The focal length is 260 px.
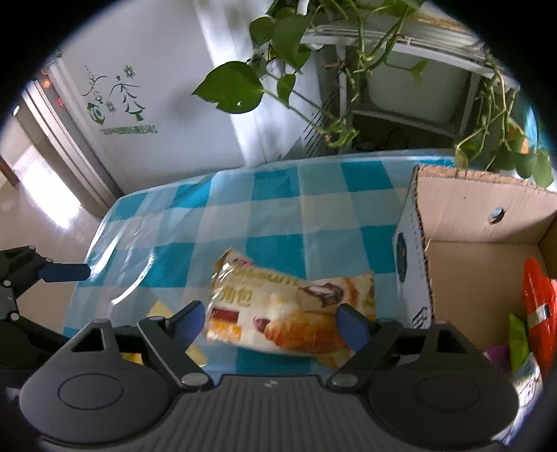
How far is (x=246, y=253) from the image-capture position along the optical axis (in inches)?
9.78

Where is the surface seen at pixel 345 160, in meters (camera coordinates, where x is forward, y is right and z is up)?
(0.317, 0.099, 0.100)

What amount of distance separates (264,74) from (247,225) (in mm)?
188

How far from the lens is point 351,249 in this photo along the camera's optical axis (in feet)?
0.76

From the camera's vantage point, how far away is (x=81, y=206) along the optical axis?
2.908 ft

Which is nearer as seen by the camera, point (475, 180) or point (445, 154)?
point (475, 180)

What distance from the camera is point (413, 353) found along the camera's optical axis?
0.240ft

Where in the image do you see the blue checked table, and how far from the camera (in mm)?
(278, 216), 275 mm

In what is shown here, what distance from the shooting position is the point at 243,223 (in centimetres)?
27.6

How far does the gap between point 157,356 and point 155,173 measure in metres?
0.48

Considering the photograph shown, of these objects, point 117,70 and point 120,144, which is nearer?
point 117,70

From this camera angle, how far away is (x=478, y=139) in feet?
0.60

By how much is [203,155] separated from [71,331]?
0.30m

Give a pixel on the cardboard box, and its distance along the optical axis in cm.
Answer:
[462, 222], 17.4 cm

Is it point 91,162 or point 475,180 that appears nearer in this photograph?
point 475,180

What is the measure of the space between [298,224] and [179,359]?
0.699ft

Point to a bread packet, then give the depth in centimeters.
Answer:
[289,313], 15.6 centimeters

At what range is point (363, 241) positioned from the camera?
0.23 meters

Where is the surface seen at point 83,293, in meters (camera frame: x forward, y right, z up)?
(0.251, -0.228, -0.069)

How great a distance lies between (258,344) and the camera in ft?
0.51
